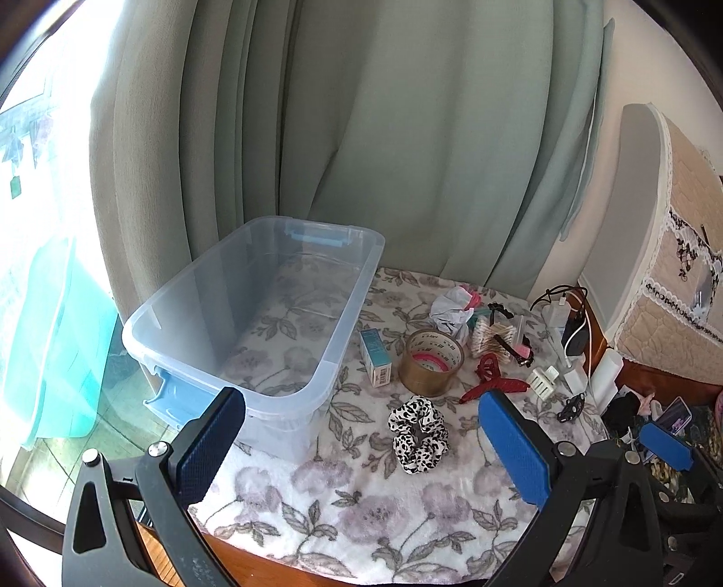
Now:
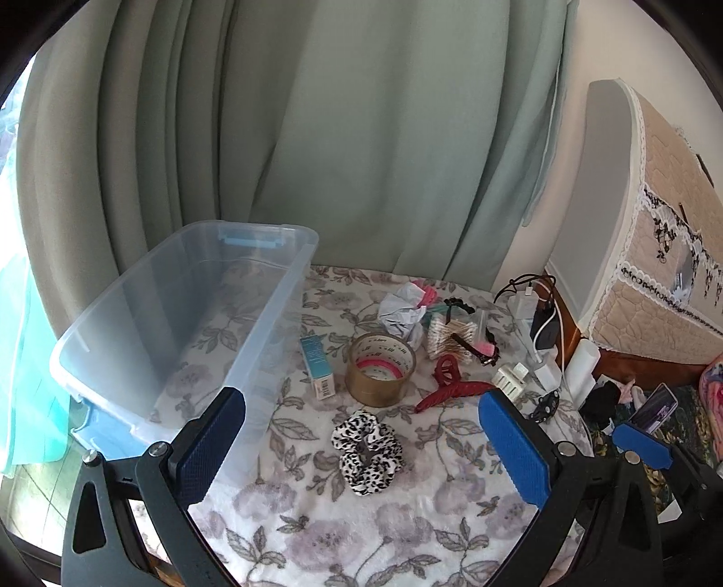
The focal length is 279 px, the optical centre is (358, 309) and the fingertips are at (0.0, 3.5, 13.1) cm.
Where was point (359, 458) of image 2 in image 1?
[413, 439]
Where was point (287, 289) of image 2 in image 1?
[367, 286]
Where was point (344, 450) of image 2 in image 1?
[399, 431]
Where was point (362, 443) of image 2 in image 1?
[416, 425]
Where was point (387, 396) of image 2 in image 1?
[435, 387]
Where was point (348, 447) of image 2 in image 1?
[403, 429]
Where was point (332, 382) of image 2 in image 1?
[389, 371]
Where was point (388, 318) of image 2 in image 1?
[439, 317]
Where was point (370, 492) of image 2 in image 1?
[420, 470]
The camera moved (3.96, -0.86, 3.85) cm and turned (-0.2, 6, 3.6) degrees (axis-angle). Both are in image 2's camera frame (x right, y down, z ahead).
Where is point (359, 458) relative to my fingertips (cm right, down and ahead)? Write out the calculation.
Match in image 1: (413, 439)
Lens distortion: too large to triangulate
Estimated depth ~ 25.6 cm
Right of the camera ~ 0.1 cm
Down from the camera ~ 15.3 cm
From the fingertips = (right, down, depth) - fingertips = (0.1, 15.3, 25.6) - (0.0, 3.5, 13.1) = (0.1, 11.8, 12.5) cm
Would closing now pinch that exact spot? no
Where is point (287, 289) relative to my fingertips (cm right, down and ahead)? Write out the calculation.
Match in image 1: (367, 286)
Lens distortion: small
Without the rotation = (367, 286) rotated by (0.2, -6, -3.6) degrees = (336, 285)
Disparity in x = 336 - 287 = 49 px
Pixels from centre = 336 - 358 = -22 px
Depth = (focal length * move right - pixels from centre * move ahead) / disparity = (279 * 3.96 - (-22) * 3.85) / 49 = (1104.84 - (-84.7)) / 49 = 1189.54 / 49 = 24.3 cm
Right of the camera ~ -6.4 cm
Down from the camera ~ -1.7 cm
From the fingertips = (right, down, depth) - fingertips = (-6.4, -1.7, 24.3) - (0.0, 3.5, 13.1) = (-6.4, -5.2, 11.2) cm
Would closing now pinch that exact spot? no
